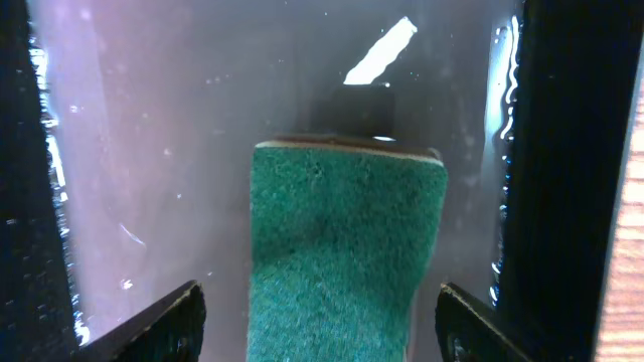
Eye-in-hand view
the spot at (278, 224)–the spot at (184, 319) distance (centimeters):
3
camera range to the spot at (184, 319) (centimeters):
8
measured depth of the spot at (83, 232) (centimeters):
13
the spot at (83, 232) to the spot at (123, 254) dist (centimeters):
2
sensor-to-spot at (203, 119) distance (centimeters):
12
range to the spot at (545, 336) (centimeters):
10
